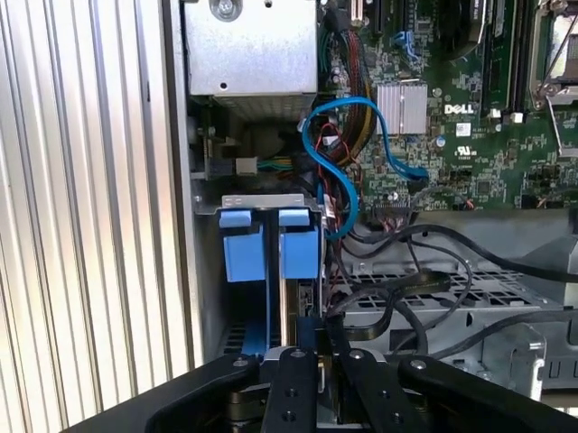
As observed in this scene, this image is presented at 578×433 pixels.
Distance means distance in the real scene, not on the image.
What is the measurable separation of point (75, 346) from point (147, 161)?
0.204 metres

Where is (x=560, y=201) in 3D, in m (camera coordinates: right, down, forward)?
(0.258, -0.019, 0.336)

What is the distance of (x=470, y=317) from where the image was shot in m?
0.267

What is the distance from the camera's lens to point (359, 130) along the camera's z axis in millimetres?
261

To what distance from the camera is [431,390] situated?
0.096 meters

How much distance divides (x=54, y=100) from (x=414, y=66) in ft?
1.063

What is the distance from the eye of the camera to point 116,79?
32.1 cm

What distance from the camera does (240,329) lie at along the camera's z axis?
0.952 feet

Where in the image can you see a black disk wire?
(397, 287)

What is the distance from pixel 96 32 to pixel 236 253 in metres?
0.263

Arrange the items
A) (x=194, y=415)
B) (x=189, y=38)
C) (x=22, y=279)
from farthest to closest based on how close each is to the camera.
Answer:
(x=22, y=279), (x=189, y=38), (x=194, y=415)

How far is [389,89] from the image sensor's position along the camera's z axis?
30.7 cm

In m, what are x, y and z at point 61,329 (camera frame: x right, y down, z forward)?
(-0.228, 0.109, 0.356)

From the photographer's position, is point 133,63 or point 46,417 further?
point 46,417

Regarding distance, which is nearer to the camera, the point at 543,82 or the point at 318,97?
the point at 318,97

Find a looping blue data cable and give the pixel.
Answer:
(349, 189)

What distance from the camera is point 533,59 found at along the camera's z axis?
12.29 inches

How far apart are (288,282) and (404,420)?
133 millimetres

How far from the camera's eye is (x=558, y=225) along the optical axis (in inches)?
13.87
